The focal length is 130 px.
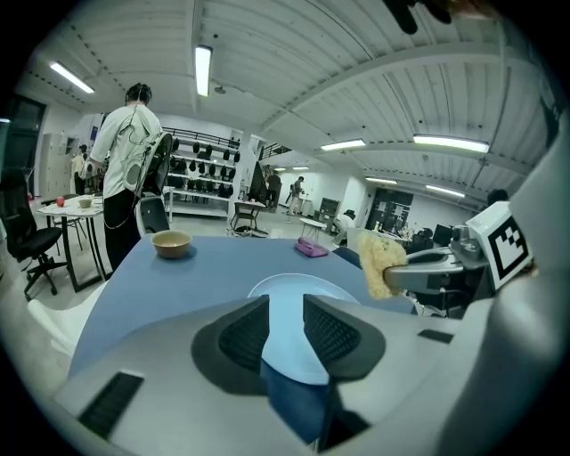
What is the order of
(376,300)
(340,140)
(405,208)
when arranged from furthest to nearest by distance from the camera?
(405,208) > (340,140) > (376,300)

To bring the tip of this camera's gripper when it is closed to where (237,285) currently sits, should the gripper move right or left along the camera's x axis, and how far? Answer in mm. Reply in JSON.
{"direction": "left", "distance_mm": 116}

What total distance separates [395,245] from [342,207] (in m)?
4.696

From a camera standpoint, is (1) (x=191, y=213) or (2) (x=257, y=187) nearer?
(1) (x=191, y=213)

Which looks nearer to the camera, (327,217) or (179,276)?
(179,276)

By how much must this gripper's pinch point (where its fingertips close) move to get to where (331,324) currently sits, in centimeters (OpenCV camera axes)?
(2.2, 0.8, -3.8)

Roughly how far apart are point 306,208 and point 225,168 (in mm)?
3225

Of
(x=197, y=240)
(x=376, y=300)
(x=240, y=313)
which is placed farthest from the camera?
(x=197, y=240)

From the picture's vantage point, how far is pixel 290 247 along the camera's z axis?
59.7 centimetres

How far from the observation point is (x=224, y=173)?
296.5 cm

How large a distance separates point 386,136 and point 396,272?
3490mm

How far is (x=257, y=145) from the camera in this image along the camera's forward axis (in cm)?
468.5

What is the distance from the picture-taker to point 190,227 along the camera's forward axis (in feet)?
7.754

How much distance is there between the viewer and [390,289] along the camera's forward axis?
0.153 meters

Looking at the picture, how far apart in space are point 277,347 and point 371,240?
213mm

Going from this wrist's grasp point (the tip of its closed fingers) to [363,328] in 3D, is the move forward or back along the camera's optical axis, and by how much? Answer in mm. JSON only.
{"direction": "back", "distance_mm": 57}

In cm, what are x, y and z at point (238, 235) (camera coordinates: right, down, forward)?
(-88.5, 14.8, 251.0)

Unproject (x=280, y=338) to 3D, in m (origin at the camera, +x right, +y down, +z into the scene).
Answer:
(-0.006, 0.181, 0.181)

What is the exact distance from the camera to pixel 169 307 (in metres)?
0.172

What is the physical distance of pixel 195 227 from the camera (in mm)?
2437

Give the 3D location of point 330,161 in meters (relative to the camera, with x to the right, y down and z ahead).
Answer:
(1.729, -2.457, 4.526)

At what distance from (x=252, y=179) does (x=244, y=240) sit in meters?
5.037

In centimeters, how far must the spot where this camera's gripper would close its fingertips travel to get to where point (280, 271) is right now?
29.4

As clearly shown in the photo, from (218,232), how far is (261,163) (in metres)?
3.660

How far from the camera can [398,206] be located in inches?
164.60

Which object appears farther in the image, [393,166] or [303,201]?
[303,201]

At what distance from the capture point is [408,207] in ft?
12.754
